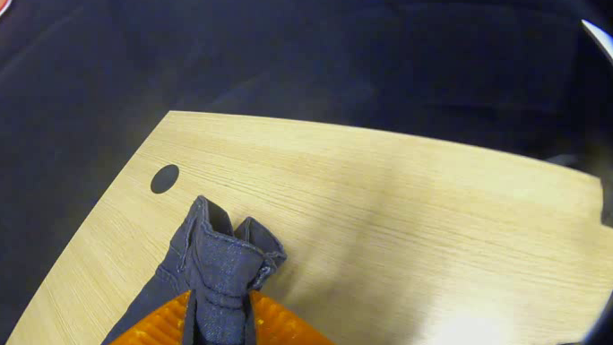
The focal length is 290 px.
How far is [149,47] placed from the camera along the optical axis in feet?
1.374

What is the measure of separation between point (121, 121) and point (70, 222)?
0.775ft

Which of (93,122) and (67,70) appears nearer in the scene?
(67,70)

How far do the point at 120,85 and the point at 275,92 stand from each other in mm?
341

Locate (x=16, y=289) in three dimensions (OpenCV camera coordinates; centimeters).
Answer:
(-51.7, 26.7, 28.7)

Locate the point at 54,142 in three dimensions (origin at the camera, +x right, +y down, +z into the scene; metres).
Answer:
(-0.388, -0.057, 0.321)

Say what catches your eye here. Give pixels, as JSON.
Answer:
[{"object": "wooden table", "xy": [410, 220]}]

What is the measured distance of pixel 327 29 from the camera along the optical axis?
59.0 cm

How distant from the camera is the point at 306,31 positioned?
59.4 cm

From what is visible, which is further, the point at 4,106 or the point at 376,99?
the point at 376,99

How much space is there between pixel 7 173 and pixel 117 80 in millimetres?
264

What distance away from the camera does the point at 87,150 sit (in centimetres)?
37.9

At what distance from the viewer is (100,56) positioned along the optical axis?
0.345 m

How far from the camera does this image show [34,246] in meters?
0.319

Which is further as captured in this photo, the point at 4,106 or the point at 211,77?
the point at 211,77

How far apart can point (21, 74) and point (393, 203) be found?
1.649ft

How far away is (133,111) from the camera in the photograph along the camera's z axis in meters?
0.437

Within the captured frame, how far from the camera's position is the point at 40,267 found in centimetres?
33.4
